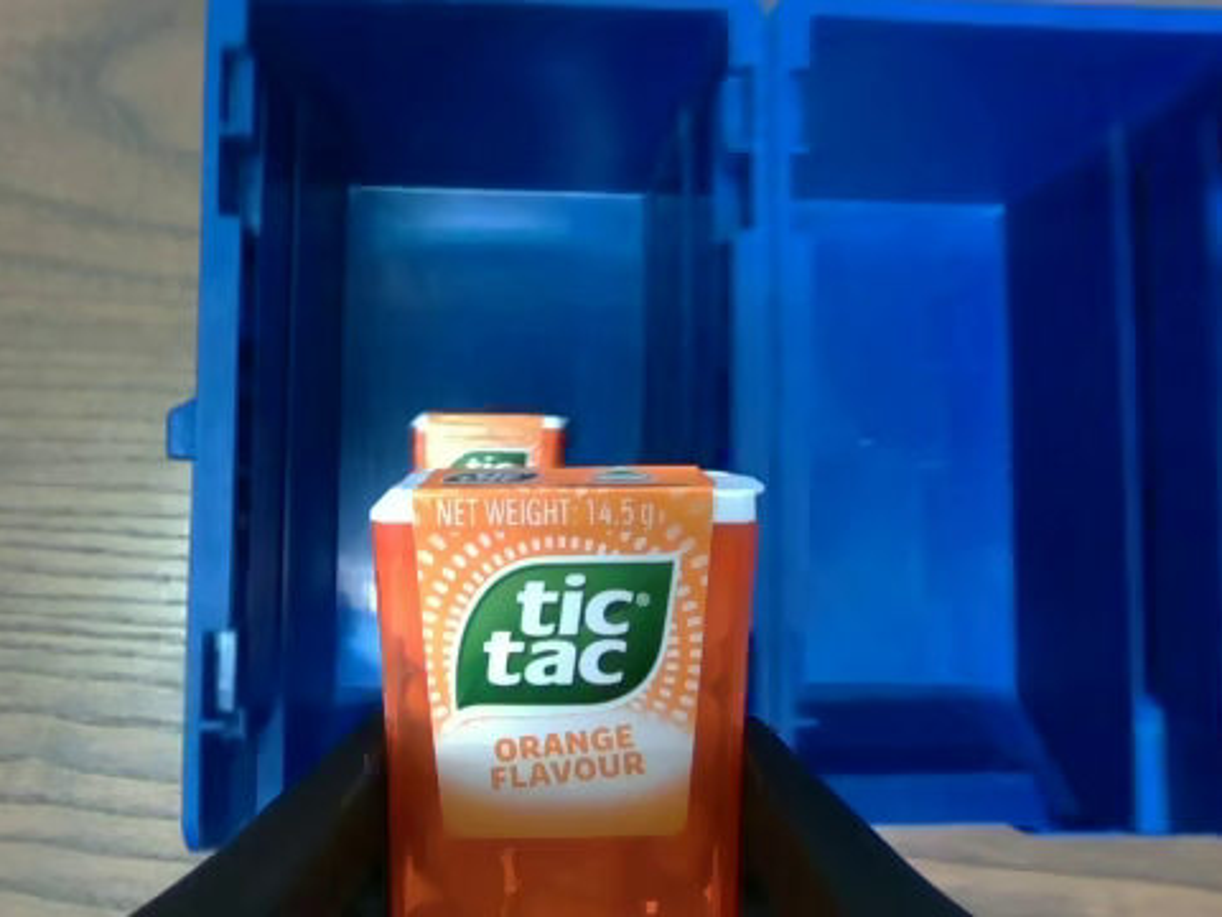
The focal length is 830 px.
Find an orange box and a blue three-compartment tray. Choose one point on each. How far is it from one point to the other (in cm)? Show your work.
Orange box: at (561, 571), depth ~ 8.0 cm
Blue three-compartment tray: at (902, 255), depth ~ 22.7 cm
Difference in the image plane ~ 11.8 cm
Depth difference = 22.7 - 8.0 = 14.7 cm
Straight-line distance = sqrt(difference in the image plane**2 + depth difference**2) = sqrt(11.8**2 + 14.7**2) = 18.9 cm
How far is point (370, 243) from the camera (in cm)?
21.6
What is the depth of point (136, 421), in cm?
21.7
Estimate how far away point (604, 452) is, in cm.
21.8
